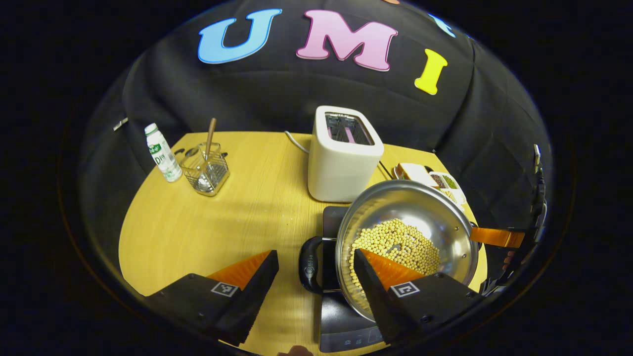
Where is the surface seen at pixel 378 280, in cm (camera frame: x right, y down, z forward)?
(4.3, 7.8, 8.3)

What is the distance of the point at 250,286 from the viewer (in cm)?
7.5

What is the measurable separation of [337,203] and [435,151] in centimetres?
85.1

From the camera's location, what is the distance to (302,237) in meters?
0.288

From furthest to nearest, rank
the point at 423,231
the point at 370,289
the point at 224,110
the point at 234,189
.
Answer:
1. the point at 224,110
2. the point at 234,189
3. the point at 423,231
4. the point at 370,289

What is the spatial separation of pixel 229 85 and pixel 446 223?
82.3 cm

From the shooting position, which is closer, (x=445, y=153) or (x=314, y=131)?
(x=314, y=131)

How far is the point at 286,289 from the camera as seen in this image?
207mm

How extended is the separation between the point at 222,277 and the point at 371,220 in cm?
23.4

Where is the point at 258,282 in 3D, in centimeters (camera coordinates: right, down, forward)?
(-4.2, 8.3, 8.6)

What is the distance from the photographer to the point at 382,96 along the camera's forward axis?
528mm

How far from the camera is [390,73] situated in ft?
1.438

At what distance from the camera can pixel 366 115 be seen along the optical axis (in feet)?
1.966

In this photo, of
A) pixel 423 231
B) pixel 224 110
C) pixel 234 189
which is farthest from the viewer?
pixel 224 110

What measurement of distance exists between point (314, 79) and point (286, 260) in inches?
25.02

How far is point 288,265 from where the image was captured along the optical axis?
0.242 m

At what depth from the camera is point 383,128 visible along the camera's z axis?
650mm

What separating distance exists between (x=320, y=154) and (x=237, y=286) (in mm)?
230

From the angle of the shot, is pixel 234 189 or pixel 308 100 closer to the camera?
pixel 234 189

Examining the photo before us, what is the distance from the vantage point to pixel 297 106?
0.562m

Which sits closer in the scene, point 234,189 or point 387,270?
point 387,270

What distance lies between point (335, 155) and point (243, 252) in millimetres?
257

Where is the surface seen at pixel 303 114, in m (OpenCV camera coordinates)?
(-0.051, -0.306, 0.590)
